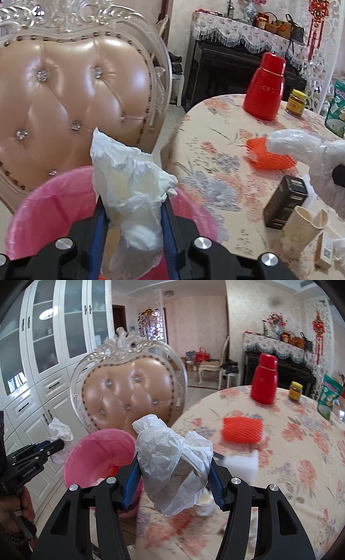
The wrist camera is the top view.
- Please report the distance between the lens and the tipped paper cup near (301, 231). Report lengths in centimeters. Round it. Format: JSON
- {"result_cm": 25}
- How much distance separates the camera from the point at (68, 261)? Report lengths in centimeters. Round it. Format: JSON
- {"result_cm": 7}
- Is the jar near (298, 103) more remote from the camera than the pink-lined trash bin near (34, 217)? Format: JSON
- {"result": true}
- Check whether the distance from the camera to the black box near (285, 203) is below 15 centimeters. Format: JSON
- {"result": false}
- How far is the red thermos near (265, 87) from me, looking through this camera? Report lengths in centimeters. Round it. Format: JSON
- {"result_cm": 72}
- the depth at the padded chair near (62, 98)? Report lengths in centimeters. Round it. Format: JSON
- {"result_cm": 41}
